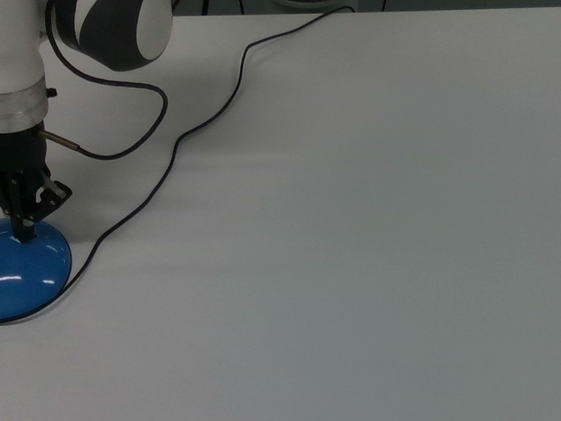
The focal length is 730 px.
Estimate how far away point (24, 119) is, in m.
0.72
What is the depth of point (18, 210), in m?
0.83
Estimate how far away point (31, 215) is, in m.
0.83
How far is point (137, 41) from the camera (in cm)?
70.3
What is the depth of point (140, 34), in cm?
70.0
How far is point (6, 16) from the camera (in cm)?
64.2
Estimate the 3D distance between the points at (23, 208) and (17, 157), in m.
0.09
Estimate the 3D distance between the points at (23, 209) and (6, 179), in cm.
4.0
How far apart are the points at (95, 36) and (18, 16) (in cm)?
6.9
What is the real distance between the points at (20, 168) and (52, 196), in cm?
5.4
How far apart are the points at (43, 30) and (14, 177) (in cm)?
16.6
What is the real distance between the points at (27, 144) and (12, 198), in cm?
9.1
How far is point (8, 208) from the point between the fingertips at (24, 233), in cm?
5.1
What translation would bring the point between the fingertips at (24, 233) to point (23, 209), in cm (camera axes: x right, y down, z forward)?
2.3, -2.4, -5.1
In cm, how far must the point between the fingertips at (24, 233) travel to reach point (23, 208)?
6.2
